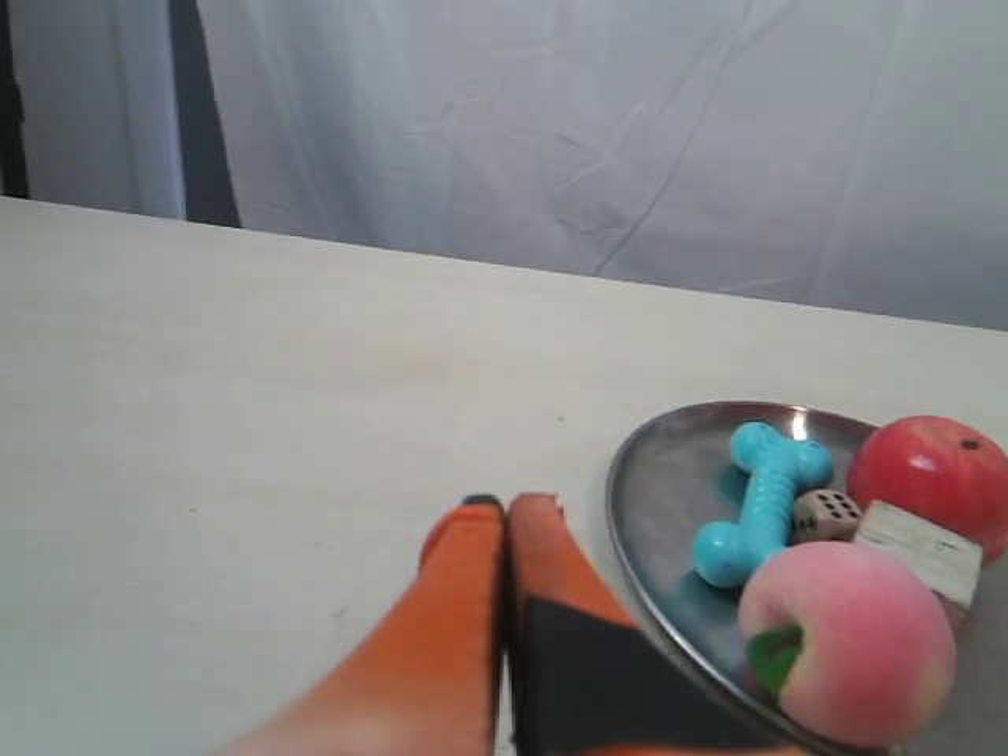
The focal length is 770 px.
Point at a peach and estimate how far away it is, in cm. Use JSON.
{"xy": [848, 637], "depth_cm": 29.3}
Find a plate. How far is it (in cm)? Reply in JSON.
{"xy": [673, 479], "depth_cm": 46.0}
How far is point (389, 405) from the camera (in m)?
0.496
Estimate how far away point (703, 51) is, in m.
0.763
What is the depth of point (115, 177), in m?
0.952
